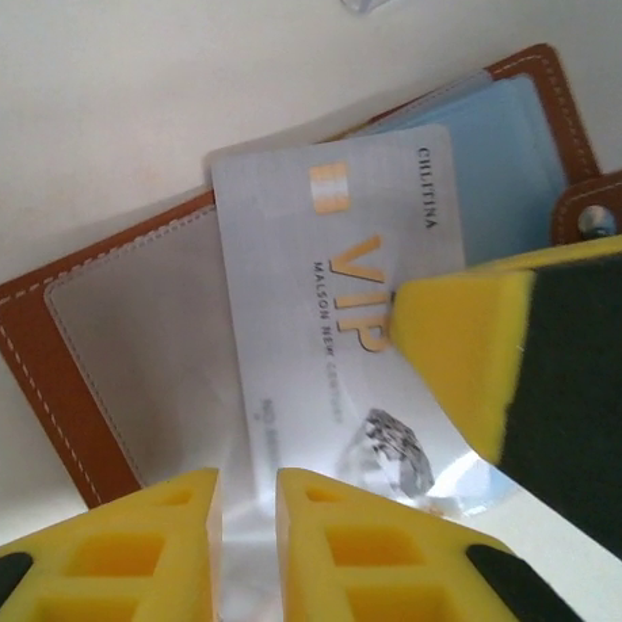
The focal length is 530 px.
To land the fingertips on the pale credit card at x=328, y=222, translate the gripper 2 cm right, 3 cm up and 6 cm forward.
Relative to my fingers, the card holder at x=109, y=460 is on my left.
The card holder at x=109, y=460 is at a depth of 12 cm.
